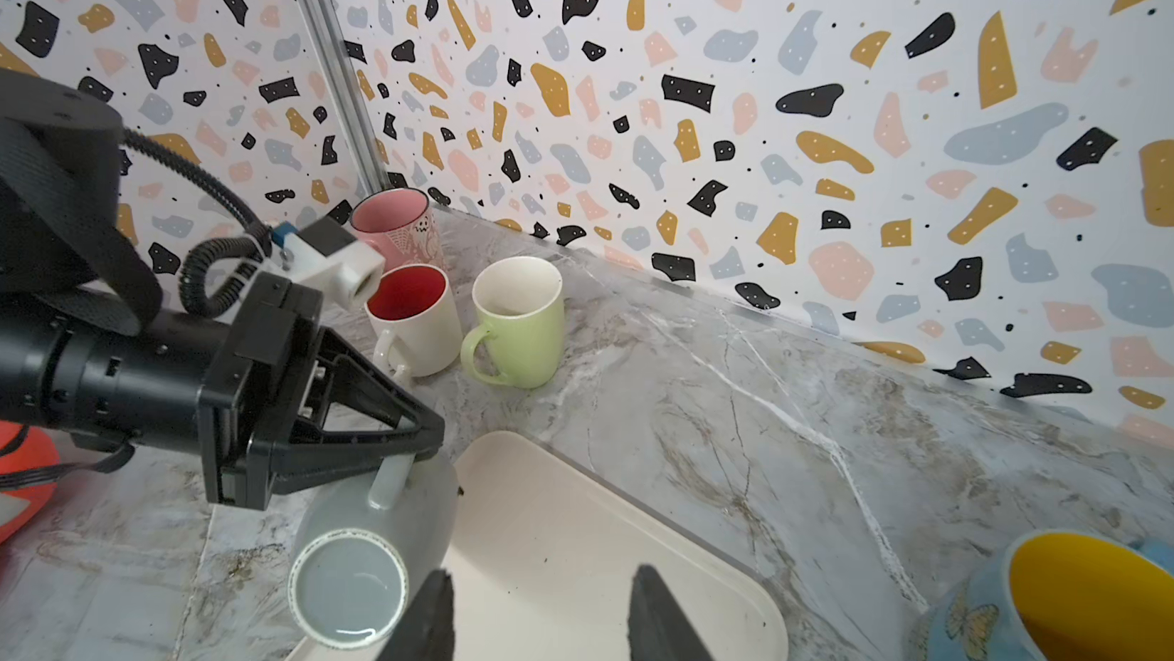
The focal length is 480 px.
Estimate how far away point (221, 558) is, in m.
0.39
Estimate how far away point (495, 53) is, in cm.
56.4
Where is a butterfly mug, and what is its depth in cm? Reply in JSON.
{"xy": [1067, 653], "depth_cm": 26.5}
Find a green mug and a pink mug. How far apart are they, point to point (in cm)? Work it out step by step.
Green mug: at (517, 288), depth ≈ 46.7 cm
Pink mug: at (389, 211), depth ≈ 54.9 cm
Gap in the image plane ≈ 17.5 cm
Depth gap = 54.9 - 46.7 = 8.2 cm
Total distance = √(gap in the image plane² + depth gap²) = √(17.5² + 8.2²) = 19.3 cm
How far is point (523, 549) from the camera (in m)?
0.37
